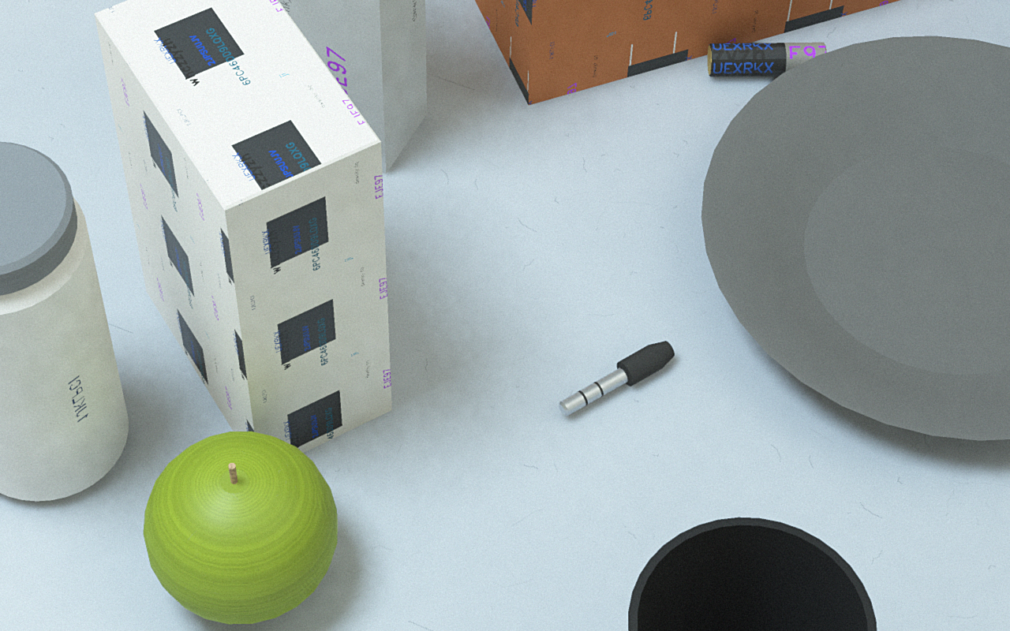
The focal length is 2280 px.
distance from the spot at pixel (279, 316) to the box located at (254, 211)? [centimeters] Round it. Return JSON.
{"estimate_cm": 6}
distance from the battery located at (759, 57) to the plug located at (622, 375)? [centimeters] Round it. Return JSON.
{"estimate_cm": 17}
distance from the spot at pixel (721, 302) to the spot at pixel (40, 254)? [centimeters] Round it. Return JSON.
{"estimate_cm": 30}
